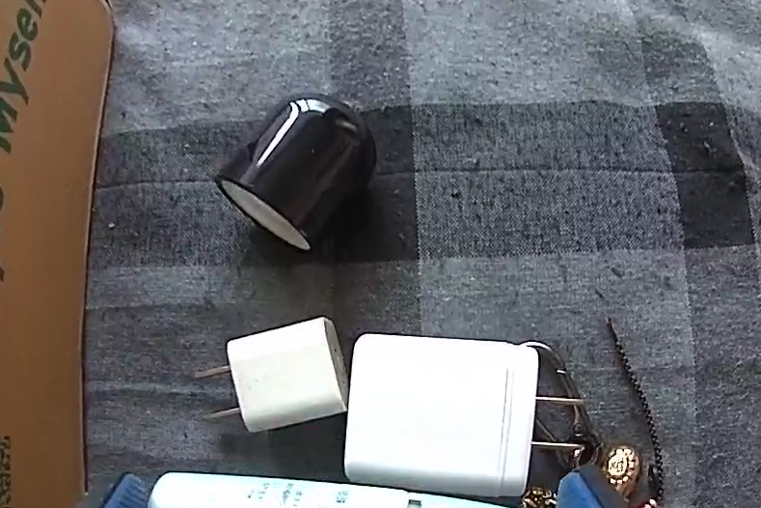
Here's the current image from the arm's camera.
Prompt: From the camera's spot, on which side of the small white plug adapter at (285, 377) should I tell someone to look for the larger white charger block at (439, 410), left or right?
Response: right

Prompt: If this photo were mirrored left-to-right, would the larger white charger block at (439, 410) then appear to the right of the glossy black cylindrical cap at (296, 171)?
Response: no

